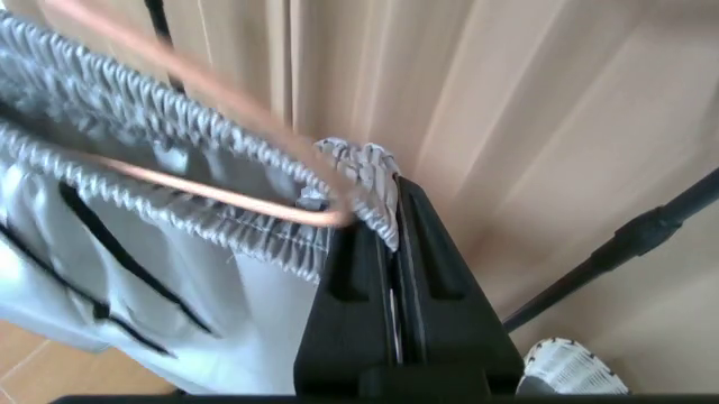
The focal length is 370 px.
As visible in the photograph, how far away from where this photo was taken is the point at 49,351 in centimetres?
84.3

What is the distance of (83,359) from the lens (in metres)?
0.84

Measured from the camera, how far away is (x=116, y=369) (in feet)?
2.79

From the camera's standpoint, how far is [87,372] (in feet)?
2.74

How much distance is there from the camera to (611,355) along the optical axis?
651 mm

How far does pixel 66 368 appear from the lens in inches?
32.85
